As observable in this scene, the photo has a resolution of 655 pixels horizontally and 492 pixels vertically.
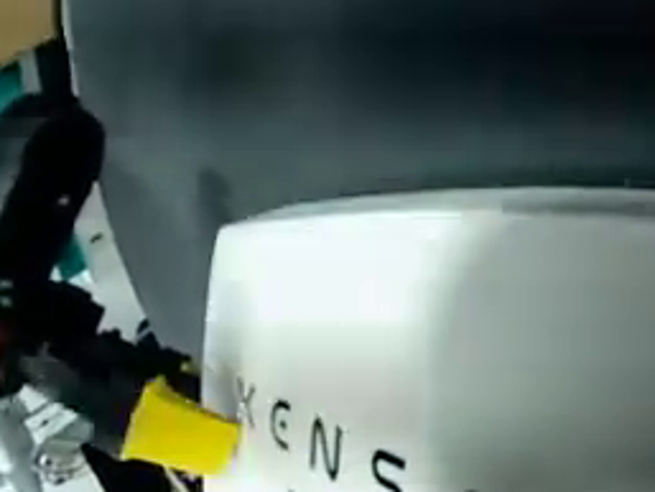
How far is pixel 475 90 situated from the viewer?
0.467 feet

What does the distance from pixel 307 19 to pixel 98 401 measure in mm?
151

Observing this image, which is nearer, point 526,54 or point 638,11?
point 638,11

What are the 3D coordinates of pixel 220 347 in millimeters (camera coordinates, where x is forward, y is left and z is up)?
(209, 43, -38)

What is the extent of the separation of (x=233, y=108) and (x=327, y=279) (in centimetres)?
15.6

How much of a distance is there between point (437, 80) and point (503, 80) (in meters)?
0.024

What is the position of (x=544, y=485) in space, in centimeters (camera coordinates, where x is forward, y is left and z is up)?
(8.2, -3.8, -4.2)

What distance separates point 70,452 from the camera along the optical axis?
1559 millimetres

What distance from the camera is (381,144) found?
18.3cm

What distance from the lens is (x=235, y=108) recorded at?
0.879 ft

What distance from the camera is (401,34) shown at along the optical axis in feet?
0.524

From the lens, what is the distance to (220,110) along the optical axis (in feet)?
0.934

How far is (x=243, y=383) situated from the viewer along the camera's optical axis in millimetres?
188

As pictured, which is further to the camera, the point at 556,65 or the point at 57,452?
the point at 57,452

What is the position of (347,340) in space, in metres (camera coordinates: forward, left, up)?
(0.137, -0.005, -0.024)

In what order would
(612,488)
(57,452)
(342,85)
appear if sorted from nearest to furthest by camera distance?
1. (612,488)
2. (342,85)
3. (57,452)

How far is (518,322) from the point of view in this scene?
0.303ft

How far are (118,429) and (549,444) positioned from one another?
0.432ft

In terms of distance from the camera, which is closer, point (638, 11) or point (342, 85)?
point (638, 11)

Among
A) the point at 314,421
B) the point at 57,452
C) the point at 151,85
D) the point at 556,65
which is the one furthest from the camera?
the point at 57,452

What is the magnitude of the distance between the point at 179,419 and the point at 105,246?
2.626 metres

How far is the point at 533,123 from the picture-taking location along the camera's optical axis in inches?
5.08

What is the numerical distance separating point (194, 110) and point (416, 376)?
0.253 metres
